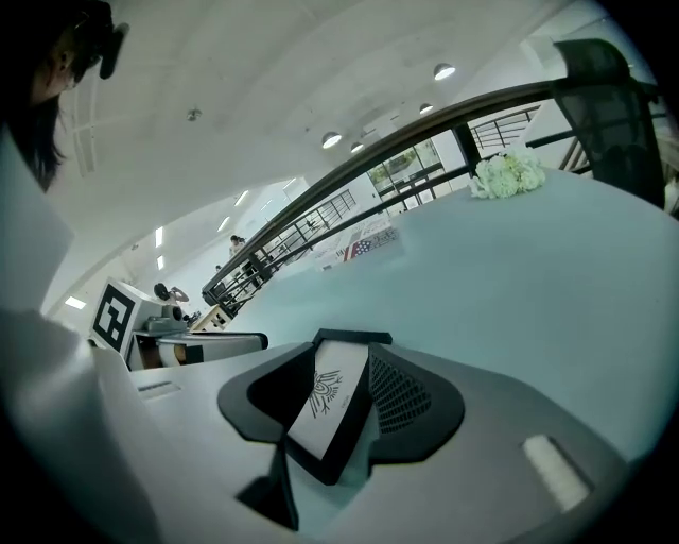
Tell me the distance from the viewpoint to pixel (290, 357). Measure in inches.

3.0 inches

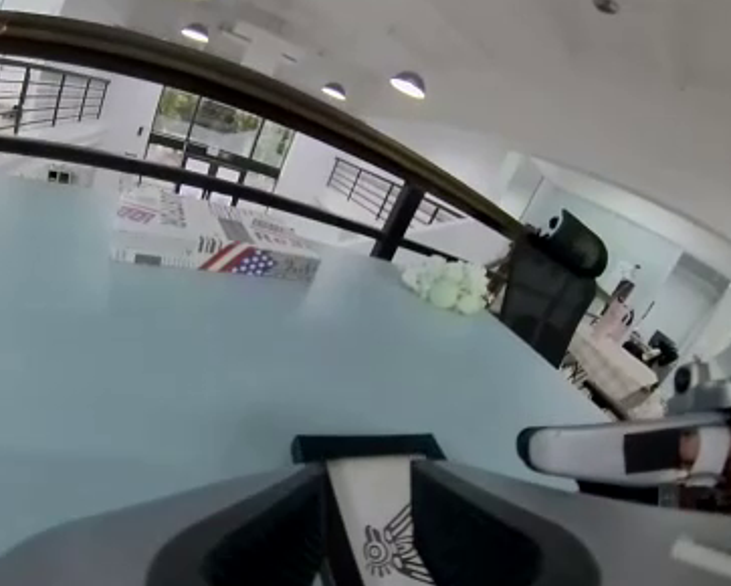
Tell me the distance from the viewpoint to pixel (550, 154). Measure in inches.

119.9 inches

